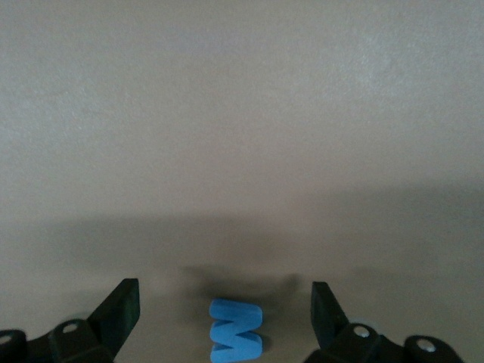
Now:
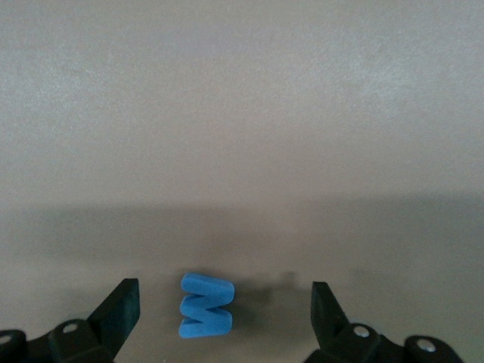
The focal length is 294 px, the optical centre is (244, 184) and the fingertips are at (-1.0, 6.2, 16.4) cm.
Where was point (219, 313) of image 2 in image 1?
[249, 337]
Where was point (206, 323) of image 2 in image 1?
[236, 348]
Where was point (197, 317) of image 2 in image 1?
[227, 342]
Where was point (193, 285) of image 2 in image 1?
[222, 311]
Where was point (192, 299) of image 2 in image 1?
[221, 325]
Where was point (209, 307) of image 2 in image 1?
[238, 332]
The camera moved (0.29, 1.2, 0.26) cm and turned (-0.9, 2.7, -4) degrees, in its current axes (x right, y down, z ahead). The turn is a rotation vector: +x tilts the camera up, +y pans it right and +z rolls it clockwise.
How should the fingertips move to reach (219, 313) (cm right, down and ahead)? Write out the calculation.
Same point in image 1: (249, 337)
Lens distortion: small
Corrected for the turn = (249, 337) rotated by (0.9, -2.7, 4) degrees = (225, 331)
Disparity in y = 331 - 313 = 18 px
Pixels from centre = 331 - 184 = 147 px
Depth = (focal length × move down - pixels from centre × move ahead) / disparity = (294 × 1.2 - 147 × 0.26) / 18 = (352.8 - 38.22) / 18 = 314.58 / 18 = 17.5 cm
Right of the camera = (x - centre x) × depth / focal length = (219 - 244) × 17.5 / 294 = -1.5 cm
Down from the camera = (y - centre y) × depth / focal length = (313 - 184) × 17.5 / 294 = 7.7 cm
From the fingertips = (right, down, depth) - fingertips = (-1.5, 7.7, 17.5) - (-1.0, 6.2, 16.4) = (-0.5, 1.5, 1.1) cm
Would closing now pinch that exact spot? maybe
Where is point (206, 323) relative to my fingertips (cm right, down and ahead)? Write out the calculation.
Same point in image 1: (236, 348)
Lens distortion: small
Corrected for the turn = (236, 348) rotated by (0.9, -2.7, 4) degrees = (211, 341)
Disparity in y = 341 - 323 = 18 px
Pixels from centre = 341 - 184 = 157 px
Depth = (focal length × move down - pixels from centre × move ahead) / disparity = (294 × 1.2 - 157 × 0.26) / 18 = (352.8 - 40.82) / 18 = 311.98 / 18 = 17.3 cm
Right of the camera = (x - centre x) × depth / focal length = (206 - 244) × 17.3 / 294 = -2.2 cm
Down from the camera = (y - centre y) × depth / focal length = (323 - 184) × 17.3 / 294 = 8.2 cm
From the fingertips = (right, down, depth) - fingertips = (-2.2, 8.2, 17.3) - (-1.0, 6.2, 16.4) = (-1.2, 2.0, 0.9) cm
Would closing now pinch that exact spot? no
